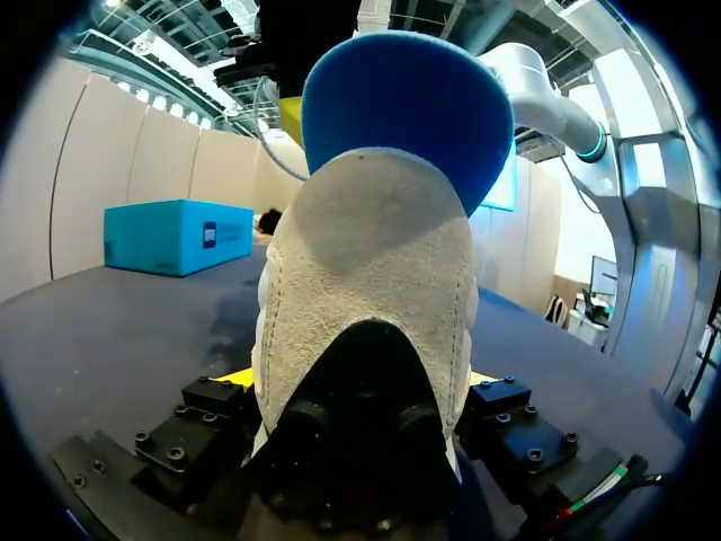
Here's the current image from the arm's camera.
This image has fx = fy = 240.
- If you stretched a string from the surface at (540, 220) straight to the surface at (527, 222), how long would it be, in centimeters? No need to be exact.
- 24 cm
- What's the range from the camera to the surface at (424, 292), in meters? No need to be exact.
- 0.07 m
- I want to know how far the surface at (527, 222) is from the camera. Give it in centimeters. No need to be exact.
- 202 cm
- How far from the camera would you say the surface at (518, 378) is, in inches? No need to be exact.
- 6 in
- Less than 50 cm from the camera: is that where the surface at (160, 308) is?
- yes
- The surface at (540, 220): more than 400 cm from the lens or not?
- no
